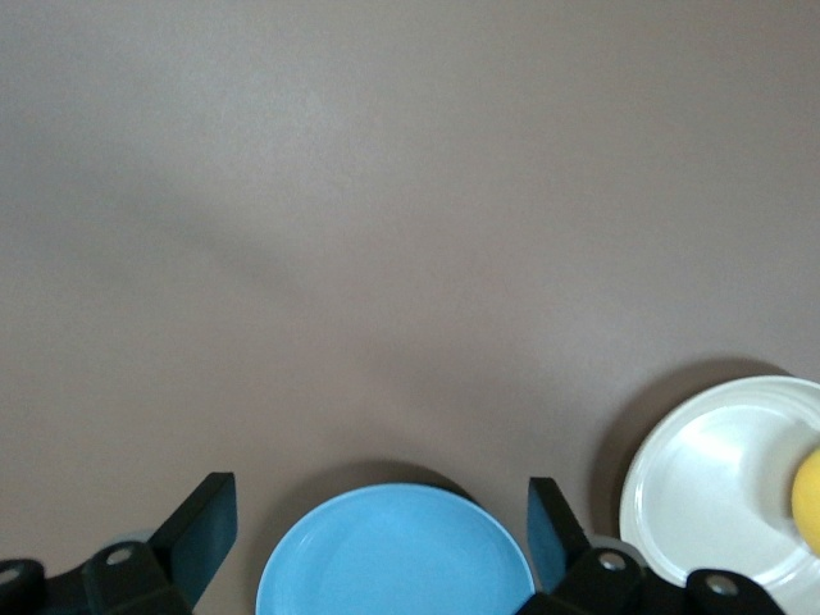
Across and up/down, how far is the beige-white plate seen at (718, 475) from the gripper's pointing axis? Right 233 mm, down 74 mm
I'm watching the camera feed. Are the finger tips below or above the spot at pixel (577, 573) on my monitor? Above
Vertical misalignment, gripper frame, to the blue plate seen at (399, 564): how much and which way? Down 138 mm
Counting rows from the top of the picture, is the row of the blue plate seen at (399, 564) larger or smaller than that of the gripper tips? Larger
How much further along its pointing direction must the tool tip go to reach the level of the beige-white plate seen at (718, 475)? 191 mm
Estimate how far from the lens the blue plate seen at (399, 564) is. 361 mm
